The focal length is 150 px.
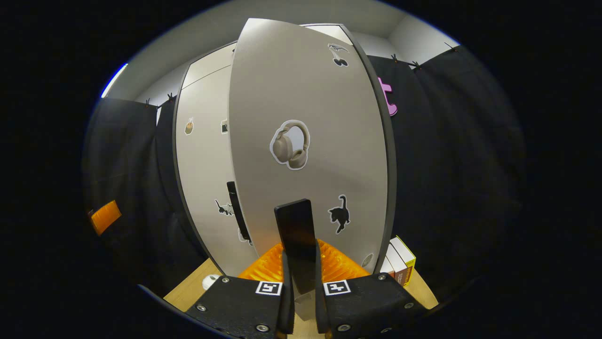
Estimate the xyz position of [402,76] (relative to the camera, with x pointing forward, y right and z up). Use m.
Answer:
(0.640, 0.692, 0.749)

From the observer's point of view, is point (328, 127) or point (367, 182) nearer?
point (328, 127)

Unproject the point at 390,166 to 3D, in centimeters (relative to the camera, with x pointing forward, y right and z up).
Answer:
(24.7, 16.6, 1.5)

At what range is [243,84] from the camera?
0.421 ft

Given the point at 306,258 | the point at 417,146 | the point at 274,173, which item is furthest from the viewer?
the point at 417,146

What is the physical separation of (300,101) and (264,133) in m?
0.066

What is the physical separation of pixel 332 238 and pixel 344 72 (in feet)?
0.987

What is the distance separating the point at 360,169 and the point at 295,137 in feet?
0.373

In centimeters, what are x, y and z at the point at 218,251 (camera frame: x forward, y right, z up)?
(36.3, -26.4, -28.2)

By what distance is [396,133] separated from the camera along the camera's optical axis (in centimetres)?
70.1

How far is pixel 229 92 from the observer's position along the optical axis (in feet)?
0.404

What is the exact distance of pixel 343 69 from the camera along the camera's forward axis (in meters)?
0.192

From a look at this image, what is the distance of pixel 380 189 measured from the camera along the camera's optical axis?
24.3 centimetres

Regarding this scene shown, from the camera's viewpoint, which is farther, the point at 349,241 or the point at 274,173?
the point at 349,241

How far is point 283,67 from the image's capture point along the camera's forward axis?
146mm

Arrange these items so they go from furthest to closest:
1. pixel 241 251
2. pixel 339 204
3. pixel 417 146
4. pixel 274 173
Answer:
pixel 417 146 > pixel 241 251 > pixel 339 204 > pixel 274 173

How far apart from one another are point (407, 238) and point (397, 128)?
0.807m

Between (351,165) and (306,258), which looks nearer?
(306,258)

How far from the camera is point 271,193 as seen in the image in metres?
0.152

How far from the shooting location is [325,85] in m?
0.177

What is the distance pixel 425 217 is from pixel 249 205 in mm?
1069

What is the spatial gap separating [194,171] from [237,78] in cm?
28.9

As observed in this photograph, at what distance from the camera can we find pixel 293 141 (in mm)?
161
